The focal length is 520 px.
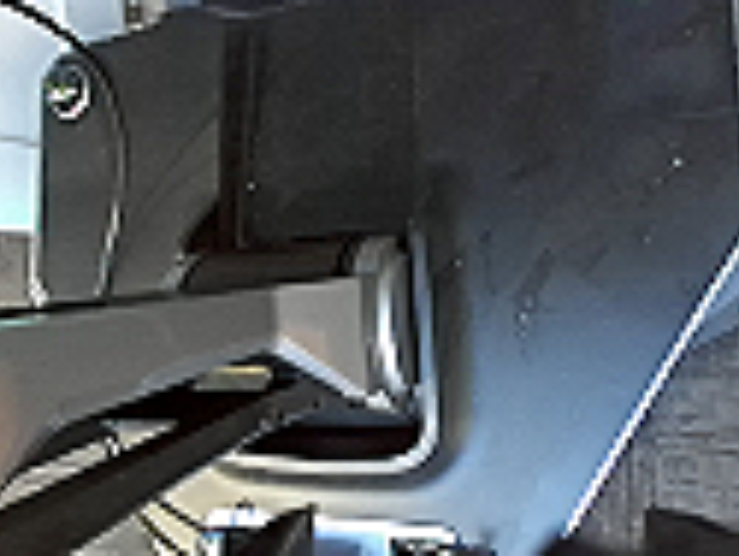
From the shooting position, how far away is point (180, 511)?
0.478 metres

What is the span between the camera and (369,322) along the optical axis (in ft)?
1.086

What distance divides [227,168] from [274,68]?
11.8 centimetres

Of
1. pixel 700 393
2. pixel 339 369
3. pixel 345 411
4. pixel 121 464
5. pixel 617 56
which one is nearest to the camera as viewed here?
pixel 121 464

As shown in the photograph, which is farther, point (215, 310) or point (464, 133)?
point (464, 133)

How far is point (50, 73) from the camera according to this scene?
1.831 ft

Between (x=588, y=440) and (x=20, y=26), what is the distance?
2.496 ft

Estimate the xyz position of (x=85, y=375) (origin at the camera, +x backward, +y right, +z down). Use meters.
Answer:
(-0.164, -0.087, 0.030)

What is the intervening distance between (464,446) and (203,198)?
12.75 inches

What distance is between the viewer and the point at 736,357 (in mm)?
586

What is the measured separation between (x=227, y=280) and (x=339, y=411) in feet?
0.535

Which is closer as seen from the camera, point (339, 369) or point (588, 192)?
point (339, 369)

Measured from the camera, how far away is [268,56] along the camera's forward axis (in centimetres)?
53.4

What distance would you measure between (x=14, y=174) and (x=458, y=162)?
53.1 cm

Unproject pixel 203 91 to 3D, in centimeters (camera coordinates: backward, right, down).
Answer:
(-50.7, -15.8, -17.9)

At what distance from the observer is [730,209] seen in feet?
1.128

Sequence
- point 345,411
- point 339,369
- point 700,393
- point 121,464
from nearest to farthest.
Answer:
point 121,464 → point 339,369 → point 345,411 → point 700,393

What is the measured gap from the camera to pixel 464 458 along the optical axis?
396 millimetres

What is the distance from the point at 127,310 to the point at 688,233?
13.98 inches

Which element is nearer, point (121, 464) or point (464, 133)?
point (121, 464)

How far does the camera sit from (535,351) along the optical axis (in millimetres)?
383

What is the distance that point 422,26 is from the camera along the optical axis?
43.4cm

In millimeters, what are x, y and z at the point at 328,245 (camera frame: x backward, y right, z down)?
(-377, -29, -23)
